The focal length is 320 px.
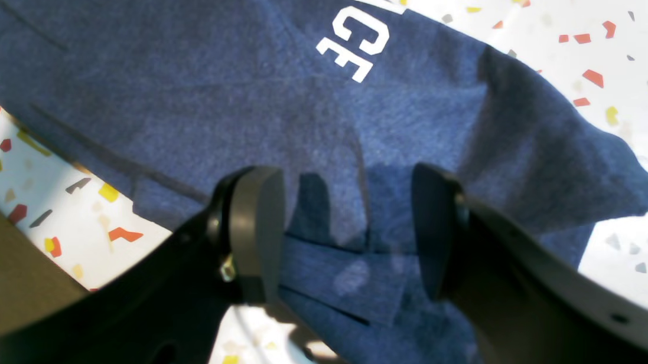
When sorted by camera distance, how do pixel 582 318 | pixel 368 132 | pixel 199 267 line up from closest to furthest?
pixel 582 318 → pixel 199 267 → pixel 368 132

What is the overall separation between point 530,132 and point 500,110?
0.022 m

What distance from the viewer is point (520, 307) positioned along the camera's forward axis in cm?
6.1

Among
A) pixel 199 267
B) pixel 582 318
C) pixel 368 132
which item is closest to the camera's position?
pixel 582 318

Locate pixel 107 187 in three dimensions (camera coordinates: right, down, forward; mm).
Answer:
(-136, 4, 212)

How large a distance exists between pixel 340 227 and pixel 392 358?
71mm

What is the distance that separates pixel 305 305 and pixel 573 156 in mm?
144

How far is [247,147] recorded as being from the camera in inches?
7.14

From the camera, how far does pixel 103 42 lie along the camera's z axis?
8.36 inches

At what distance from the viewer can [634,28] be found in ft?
0.696

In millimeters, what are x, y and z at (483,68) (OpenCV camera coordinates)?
(95, -67, 188)

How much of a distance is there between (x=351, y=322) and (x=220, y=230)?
0.093 m

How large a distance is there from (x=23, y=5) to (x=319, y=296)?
0.266 meters

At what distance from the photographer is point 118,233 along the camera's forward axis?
0.681 feet

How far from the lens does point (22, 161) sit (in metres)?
0.215

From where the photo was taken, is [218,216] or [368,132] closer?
[218,216]

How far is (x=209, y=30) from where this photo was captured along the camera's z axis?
0.647ft

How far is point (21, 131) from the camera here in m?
0.218

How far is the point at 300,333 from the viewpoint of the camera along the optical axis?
0.193 metres

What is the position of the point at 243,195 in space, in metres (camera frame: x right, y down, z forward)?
(-0.021, 0.004, 0.085)

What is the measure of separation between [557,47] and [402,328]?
20.9 centimetres
